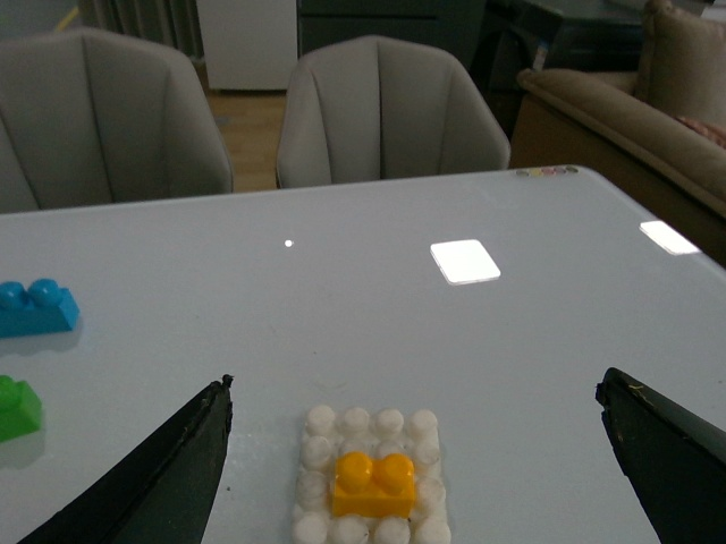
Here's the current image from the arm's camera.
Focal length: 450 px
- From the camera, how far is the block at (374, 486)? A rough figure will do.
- The camera is 35 cm from the block at (374, 486).
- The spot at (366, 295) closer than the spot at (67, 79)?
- Yes.
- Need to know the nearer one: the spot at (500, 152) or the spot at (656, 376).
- I'd say the spot at (656, 376).
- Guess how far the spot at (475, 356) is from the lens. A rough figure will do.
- Looks like 52 cm.
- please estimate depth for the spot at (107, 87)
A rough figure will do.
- Maybe 80 cm.
